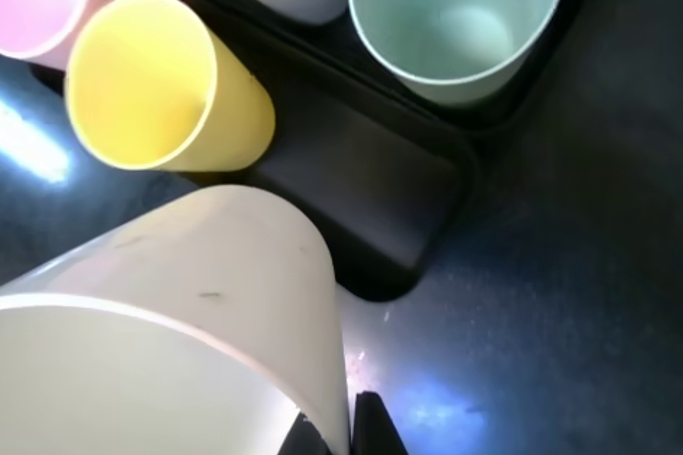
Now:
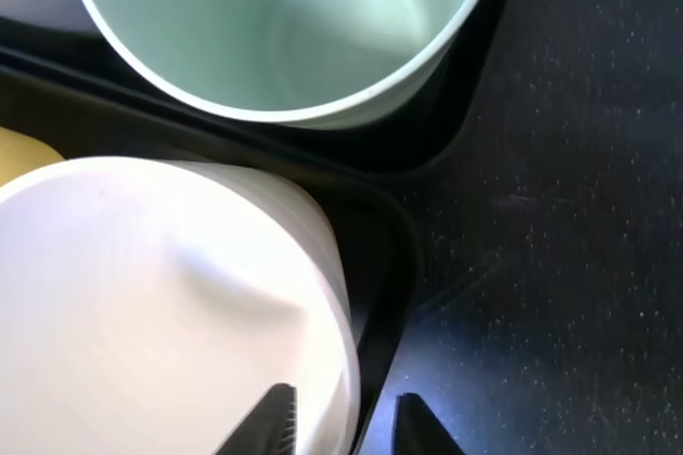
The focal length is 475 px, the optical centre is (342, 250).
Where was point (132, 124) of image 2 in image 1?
[314, 83]
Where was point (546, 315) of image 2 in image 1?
[549, 252]
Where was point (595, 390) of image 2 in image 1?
[571, 307]
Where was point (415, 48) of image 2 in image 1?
[501, 68]
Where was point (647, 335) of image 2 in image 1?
[613, 278]
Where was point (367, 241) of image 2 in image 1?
[444, 182]
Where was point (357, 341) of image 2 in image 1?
[424, 244]
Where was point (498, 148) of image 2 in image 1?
[541, 140]
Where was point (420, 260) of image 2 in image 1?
[476, 201]
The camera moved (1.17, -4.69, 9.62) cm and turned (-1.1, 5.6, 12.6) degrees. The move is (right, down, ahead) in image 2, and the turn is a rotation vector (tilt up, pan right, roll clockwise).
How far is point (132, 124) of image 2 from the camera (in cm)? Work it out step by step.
Same point in image 1: (314, 83)
Lens distortion: small
Corrected for the turn = (314, 83) rotated by (1.1, -5.6, -12.6) degrees = (229, 86)
Shift in x = 229 - 132 = 97 px
Pixels from centre = 229 - 342 = -113 px
Depth = (focal length * move right - pixels from centre * move ahead) / shift = (475 * 1.17 - (-113) * 9.62) / 97 = (555.75 - (-1087.06)) / 97 = 1642.81 / 97 = 16.9 cm
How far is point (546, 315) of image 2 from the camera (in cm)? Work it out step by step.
Same point in image 1: (549, 252)
Lens distortion: small
Corrected for the turn = (549, 252) rotated by (1.1, -5.6, -12.6) degrees = (491, 204)
Shift in y = 204 - 315 = -111 px
Pixels from centre = 204 - 250 = -46 px
Depth = (focal length * move down - pixels from centre * move ahead) / shift = (475 * (-4.69) - (-46) * 9.62) / (-111) = (-2227.75 - (-442.52)) / (-111) = -1785.23 / (-111) = 16.1 cm
